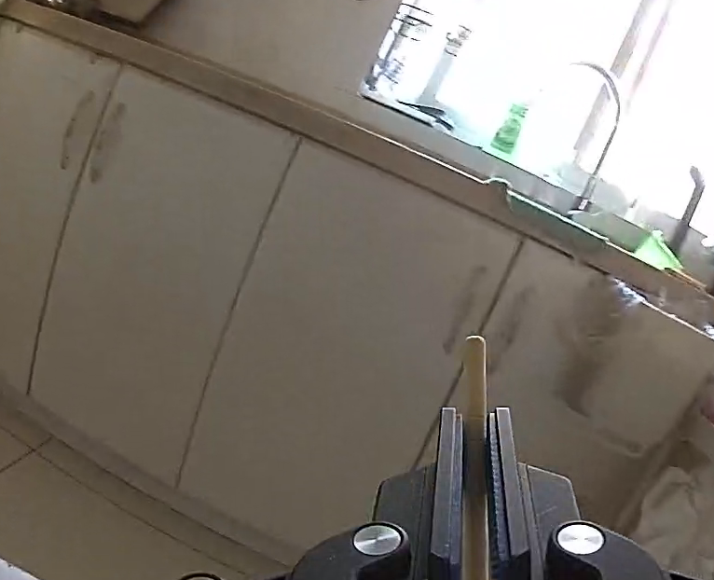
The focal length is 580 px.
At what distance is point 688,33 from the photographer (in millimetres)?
1302

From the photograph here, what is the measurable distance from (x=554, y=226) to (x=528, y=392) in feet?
0.852

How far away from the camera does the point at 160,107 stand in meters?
0.892

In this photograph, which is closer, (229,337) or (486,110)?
(229,337)

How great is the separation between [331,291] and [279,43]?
809mm

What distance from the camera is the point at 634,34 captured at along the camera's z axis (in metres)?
1.322

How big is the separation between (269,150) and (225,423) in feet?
1.503

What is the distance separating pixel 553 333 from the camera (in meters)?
0.835

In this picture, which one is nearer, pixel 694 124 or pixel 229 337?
pixel 229 337

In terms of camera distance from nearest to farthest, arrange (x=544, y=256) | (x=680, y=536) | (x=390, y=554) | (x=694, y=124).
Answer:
(x=390, y=554)
(x=680, y=536)
(x=544, y=256)
(x=694, y=124)

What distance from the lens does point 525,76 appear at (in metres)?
1.383

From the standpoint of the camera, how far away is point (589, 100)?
1.339 m

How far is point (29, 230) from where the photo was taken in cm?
96.9

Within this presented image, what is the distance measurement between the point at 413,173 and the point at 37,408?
873mm

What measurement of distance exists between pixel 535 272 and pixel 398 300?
211mm

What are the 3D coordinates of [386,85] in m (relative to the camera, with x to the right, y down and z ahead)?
(0.063, -0.517, 1.395)

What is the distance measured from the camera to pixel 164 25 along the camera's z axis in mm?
1390

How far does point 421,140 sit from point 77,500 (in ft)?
3.615

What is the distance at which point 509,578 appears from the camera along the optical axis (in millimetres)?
70

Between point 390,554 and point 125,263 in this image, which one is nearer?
point 390,554

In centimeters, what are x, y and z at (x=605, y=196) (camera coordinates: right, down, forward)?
(62.4, -24.0, 134.7)

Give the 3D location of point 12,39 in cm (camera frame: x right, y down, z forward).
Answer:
(-71.7, -48.1, 92.3)

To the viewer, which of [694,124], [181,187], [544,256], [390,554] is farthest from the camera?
[694,124]
